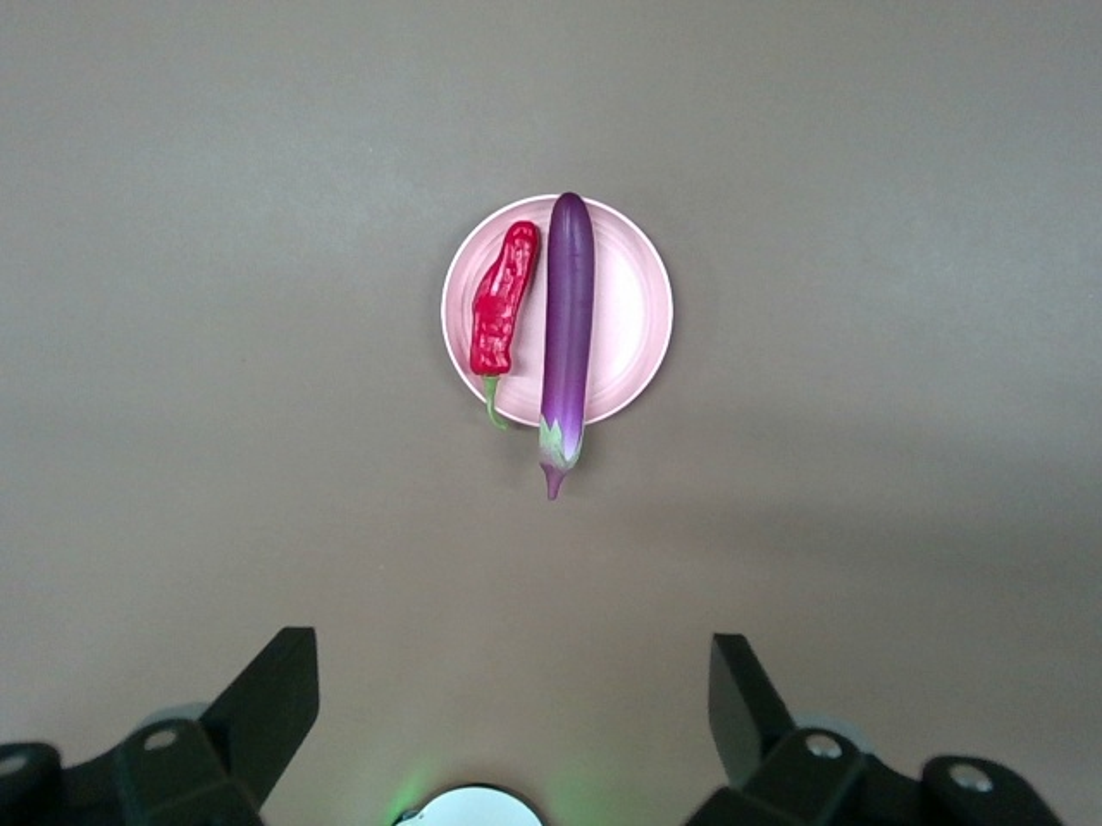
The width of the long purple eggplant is 4 centimeters.
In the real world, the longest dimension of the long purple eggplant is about 24 centimeters.
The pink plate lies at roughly 58 centimeters from the camera.
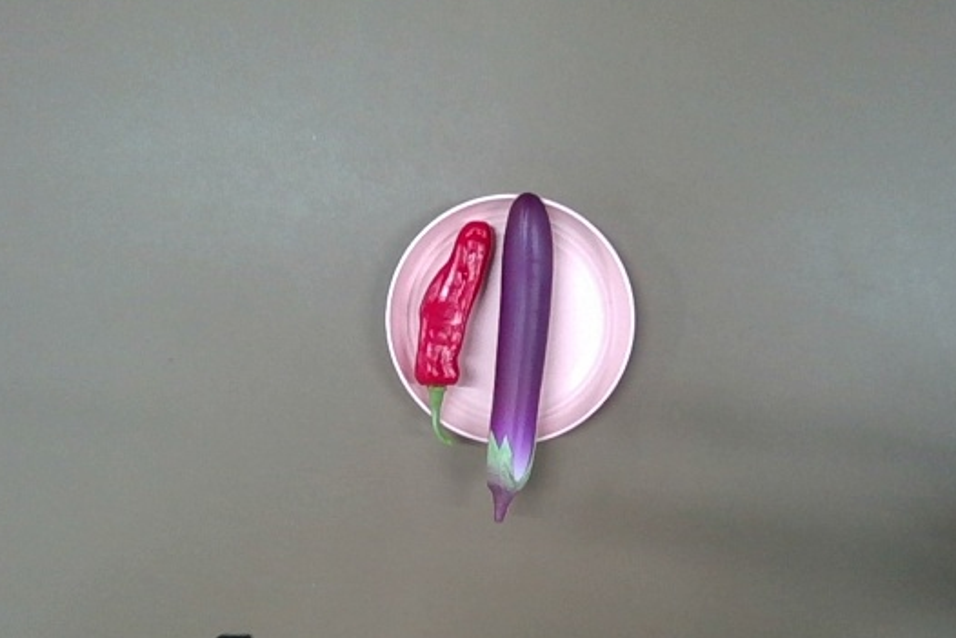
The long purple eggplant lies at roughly 52 centimeters from the camera.
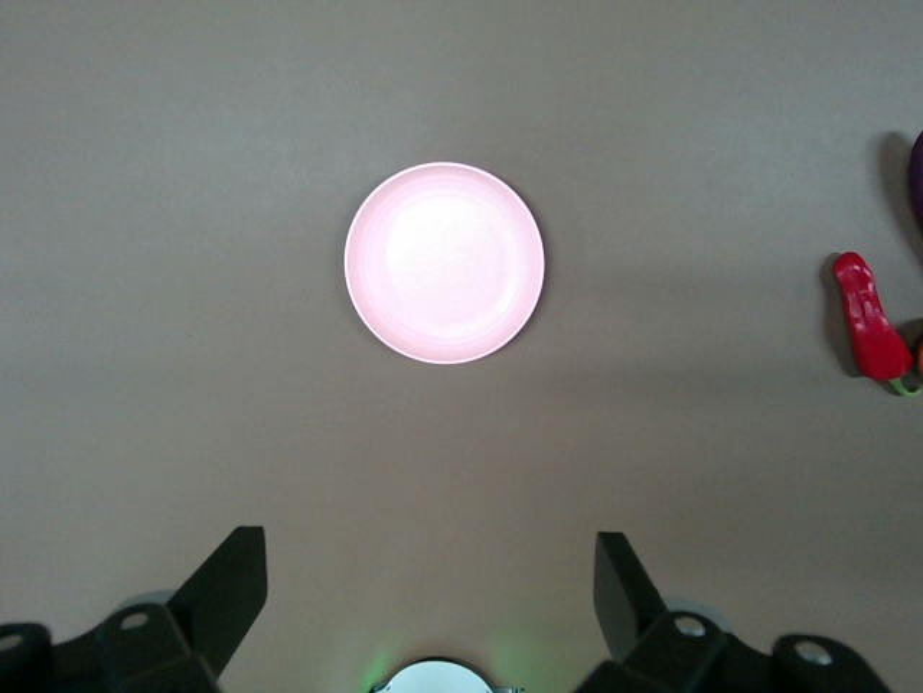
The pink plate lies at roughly 56 centimeters from the camera.
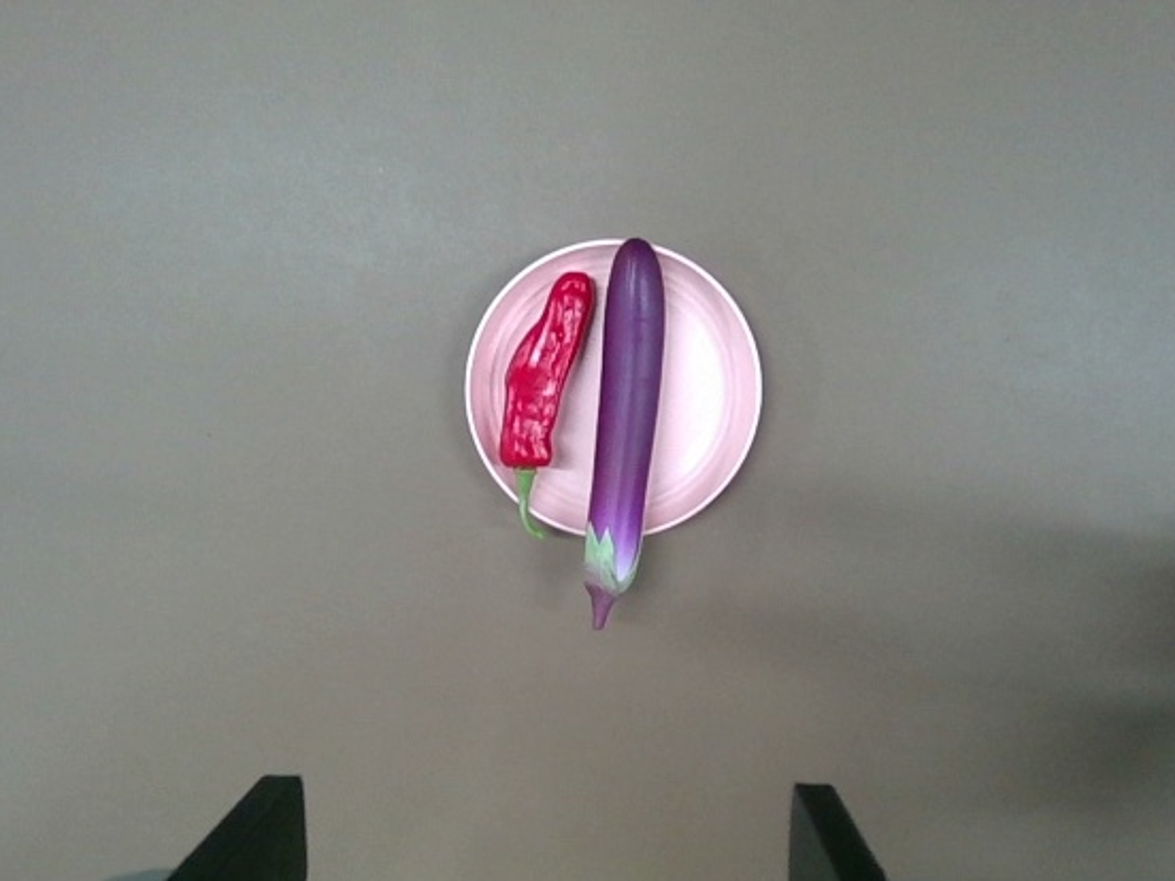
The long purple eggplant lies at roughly 52 centimeters from the camera.
